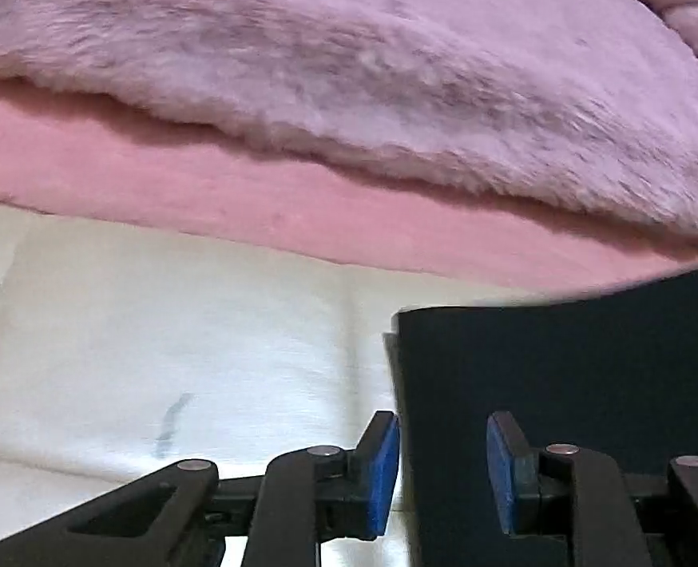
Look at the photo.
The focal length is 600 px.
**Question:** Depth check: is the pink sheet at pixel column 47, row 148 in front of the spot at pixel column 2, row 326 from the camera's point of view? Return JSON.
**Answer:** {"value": false}

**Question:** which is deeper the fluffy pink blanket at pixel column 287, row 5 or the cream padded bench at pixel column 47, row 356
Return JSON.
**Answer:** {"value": "fluffy pink blanket"}

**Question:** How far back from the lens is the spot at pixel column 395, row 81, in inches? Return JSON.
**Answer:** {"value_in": 15.1}

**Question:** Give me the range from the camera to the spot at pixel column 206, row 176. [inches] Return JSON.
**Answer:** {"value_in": 14.8}

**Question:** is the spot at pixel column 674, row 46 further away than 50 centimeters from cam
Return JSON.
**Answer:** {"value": true}

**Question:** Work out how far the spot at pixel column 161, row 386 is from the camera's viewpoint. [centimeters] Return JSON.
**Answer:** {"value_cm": 27.2}

